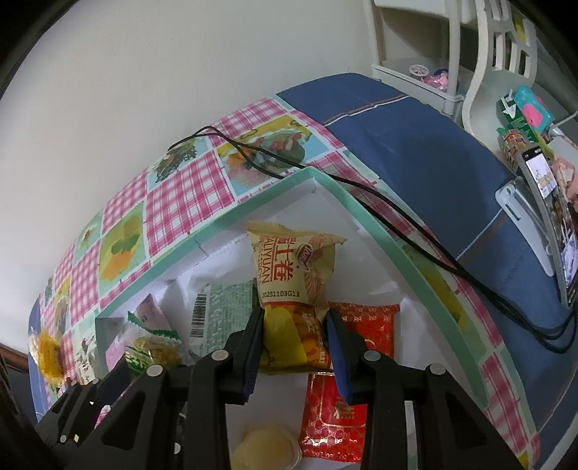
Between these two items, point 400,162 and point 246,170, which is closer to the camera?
point 400,162

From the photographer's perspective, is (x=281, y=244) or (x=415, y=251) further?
(x=415, y=251)

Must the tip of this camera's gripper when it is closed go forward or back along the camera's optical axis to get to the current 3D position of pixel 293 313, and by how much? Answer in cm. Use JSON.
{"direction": "back", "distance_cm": 2.3}

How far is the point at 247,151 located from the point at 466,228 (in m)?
0.251

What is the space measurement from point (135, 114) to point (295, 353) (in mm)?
409

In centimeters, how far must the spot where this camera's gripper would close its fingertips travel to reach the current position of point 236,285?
4.7

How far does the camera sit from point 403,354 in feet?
0.408

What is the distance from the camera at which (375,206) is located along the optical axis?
180mm

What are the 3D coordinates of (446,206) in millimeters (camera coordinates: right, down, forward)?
(142, -44, 166)

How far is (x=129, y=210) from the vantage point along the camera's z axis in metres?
0.271

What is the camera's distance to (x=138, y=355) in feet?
0.390

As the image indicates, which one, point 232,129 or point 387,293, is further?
point 232,129

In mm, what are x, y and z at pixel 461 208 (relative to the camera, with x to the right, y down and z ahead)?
(157, -43, 161)

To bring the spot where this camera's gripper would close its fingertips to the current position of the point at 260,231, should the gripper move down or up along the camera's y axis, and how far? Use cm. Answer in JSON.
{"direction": "up", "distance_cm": 5.1}

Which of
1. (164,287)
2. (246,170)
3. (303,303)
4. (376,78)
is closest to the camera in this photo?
(303,303)

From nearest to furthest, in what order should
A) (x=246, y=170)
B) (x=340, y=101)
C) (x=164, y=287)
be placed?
(x=164, y=287) → (x=246, y=170) → (x=340, y=101)

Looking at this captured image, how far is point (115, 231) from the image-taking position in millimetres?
260

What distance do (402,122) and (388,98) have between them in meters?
0.078

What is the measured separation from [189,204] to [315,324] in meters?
0.203

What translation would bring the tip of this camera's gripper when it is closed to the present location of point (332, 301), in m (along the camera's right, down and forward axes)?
(0.027, -0.003, 0.025)

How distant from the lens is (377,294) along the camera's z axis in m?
0.147

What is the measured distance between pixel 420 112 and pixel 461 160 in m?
0.108

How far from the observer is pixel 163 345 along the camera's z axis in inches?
4.92

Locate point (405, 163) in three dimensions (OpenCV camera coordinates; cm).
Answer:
(11.6, -9.4, 19.6)

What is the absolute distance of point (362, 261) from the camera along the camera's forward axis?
0.524ft

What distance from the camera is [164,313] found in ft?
0.597

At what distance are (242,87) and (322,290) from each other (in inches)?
14.63
